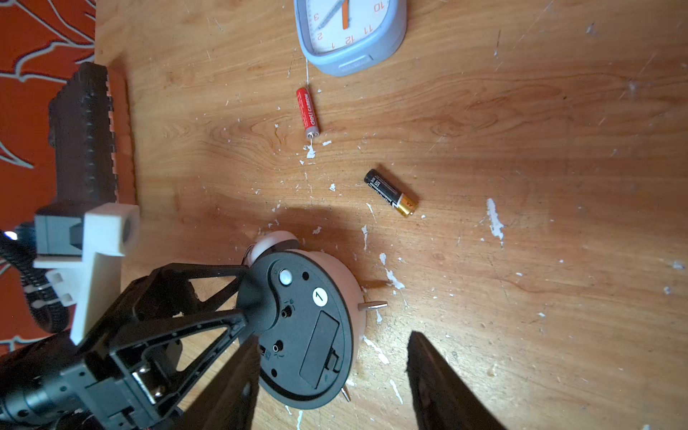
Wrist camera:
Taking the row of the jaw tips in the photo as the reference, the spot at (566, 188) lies above it.
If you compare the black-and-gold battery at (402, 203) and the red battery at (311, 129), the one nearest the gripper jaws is the black-and-gold battery.
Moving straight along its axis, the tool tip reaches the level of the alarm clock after 7.0 inches.
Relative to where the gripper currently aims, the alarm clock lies 0.4 inches to the right and 4.8 inches up.
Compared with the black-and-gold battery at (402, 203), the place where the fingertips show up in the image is lower.
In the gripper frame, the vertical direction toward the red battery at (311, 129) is up.
